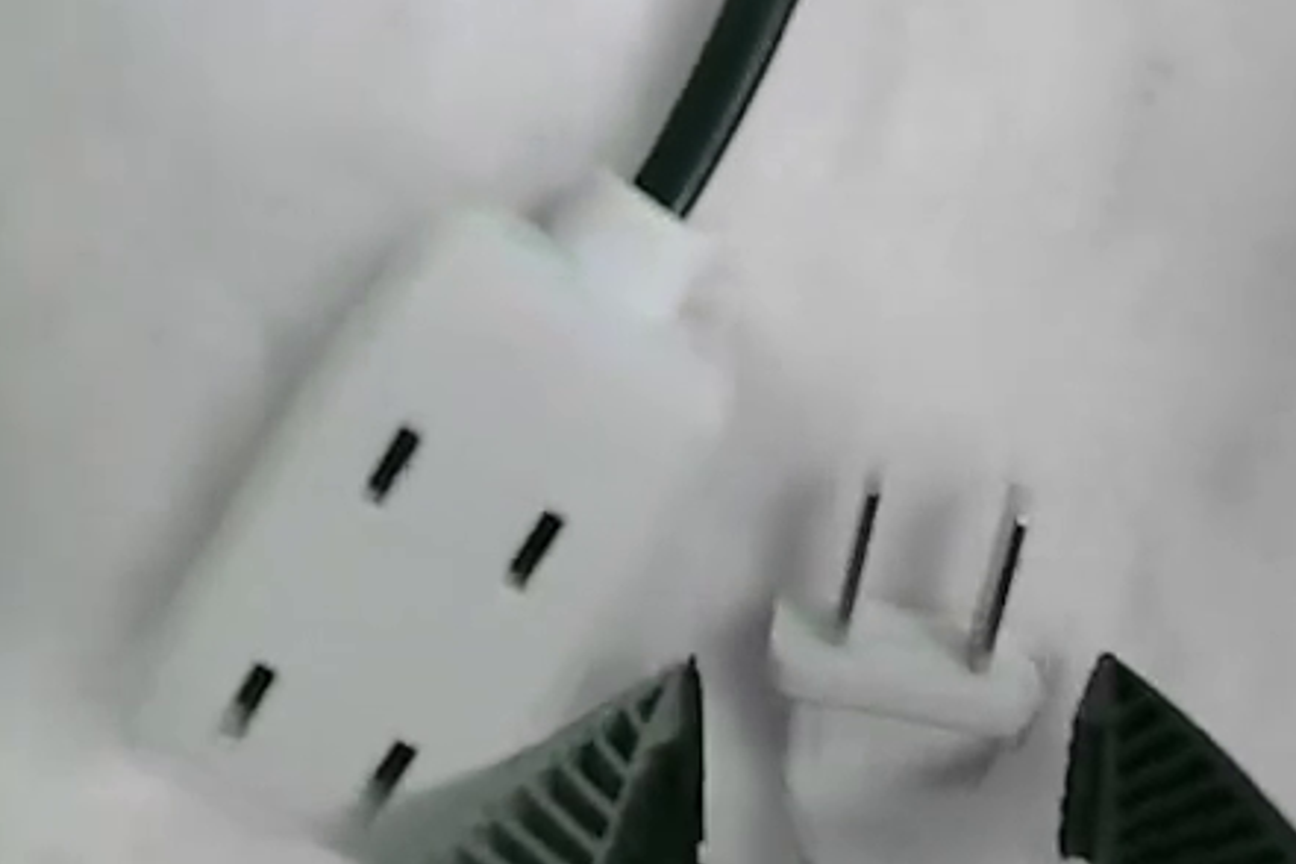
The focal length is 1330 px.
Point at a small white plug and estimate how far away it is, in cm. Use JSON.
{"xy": [909, 697], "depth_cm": 12.3}
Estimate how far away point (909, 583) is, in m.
0.13
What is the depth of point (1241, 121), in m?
0.11
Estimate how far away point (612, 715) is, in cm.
12.1
